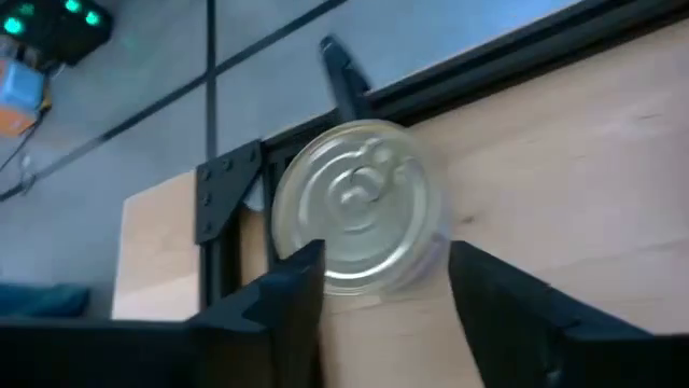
Prompt: How far ahead of your fingertips is the can, counting only the way the gripper faces in centimetres?
Response: 6.7 cm

